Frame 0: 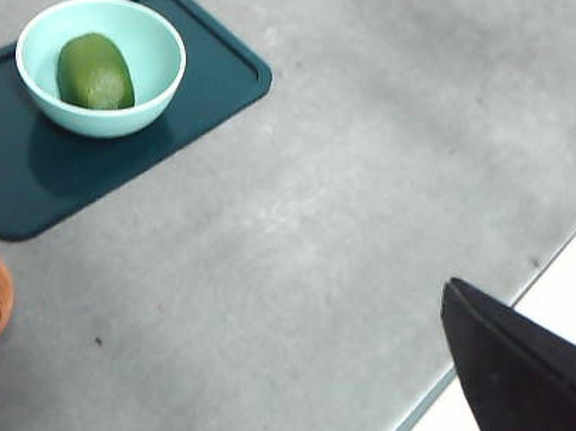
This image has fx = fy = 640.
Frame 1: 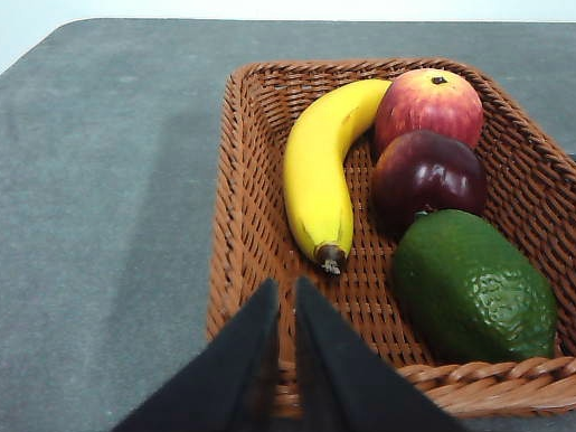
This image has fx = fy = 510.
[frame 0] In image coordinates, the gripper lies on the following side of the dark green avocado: right.
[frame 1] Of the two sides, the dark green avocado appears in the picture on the right.
